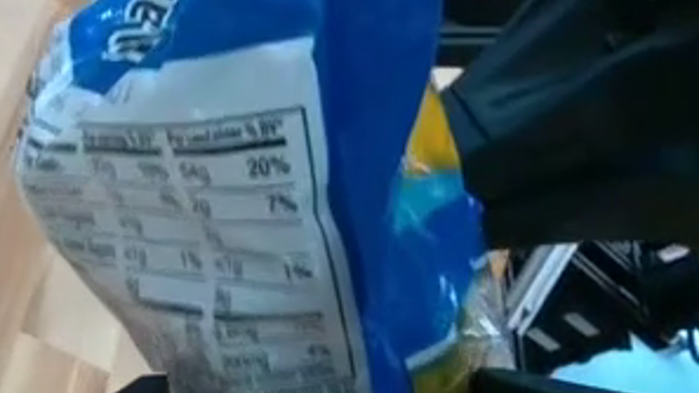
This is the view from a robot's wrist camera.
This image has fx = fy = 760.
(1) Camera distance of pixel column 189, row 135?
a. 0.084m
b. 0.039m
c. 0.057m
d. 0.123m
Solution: a
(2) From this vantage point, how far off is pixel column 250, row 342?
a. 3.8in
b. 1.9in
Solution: a
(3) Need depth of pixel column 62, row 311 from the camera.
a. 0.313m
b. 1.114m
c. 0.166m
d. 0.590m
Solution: a
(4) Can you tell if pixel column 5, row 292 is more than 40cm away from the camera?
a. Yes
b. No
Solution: b
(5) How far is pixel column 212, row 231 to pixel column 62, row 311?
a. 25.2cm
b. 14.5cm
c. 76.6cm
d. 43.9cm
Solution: a
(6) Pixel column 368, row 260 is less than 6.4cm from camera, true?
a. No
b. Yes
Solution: a
